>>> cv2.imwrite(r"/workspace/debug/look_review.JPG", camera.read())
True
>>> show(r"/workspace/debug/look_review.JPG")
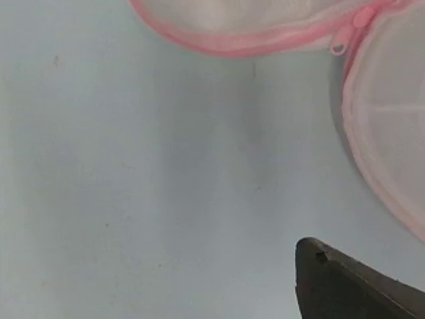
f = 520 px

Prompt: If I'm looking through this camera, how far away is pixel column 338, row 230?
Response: 11.3 inches

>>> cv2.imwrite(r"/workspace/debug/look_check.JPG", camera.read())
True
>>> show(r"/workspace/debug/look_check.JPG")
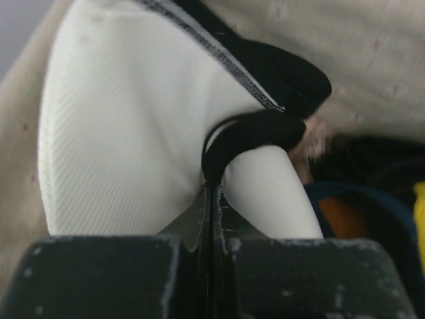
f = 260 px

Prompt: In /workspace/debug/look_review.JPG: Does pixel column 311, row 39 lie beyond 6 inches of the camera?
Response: Yes

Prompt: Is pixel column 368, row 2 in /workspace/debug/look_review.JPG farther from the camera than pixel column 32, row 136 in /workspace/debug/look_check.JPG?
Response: Yes

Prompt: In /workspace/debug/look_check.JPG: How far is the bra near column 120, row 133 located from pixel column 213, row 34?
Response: 2.7 inches

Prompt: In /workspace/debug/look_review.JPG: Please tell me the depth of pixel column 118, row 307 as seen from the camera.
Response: 12.0 inches

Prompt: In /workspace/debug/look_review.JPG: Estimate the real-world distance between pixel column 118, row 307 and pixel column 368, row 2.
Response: 8.4 inches

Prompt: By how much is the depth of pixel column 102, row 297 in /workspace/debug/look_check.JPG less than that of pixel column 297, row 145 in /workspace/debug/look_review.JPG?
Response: 10.2 inches

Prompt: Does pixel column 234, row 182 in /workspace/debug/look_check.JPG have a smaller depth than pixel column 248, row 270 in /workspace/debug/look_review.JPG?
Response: Yes

